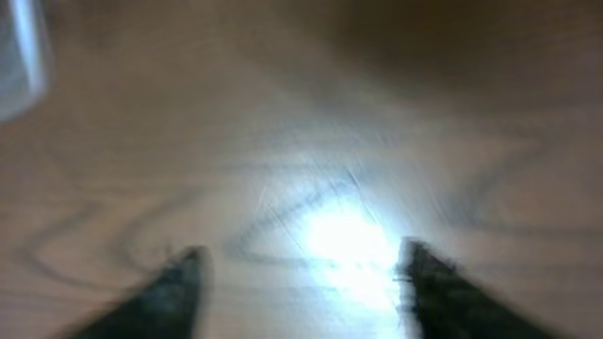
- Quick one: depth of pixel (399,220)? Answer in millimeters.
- Depth: 174 mm.
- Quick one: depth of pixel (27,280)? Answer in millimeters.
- Depth: 259 mm.
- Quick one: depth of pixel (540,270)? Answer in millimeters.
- Depth: 165 mm.
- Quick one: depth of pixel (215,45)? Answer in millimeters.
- Depth: 168 mm.
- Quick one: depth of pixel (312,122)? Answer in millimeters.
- Depth: 169 mm.
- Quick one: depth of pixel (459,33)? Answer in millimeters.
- Depth: 142 mm.
